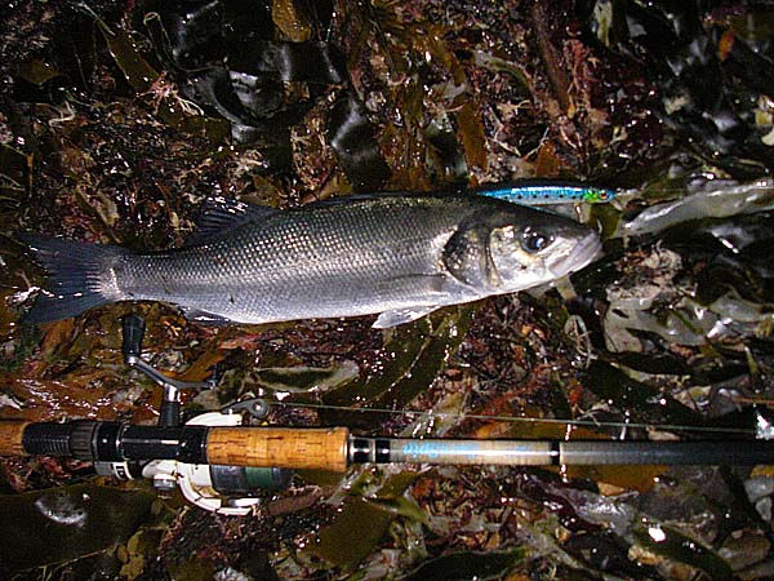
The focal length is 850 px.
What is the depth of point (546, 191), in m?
0.737
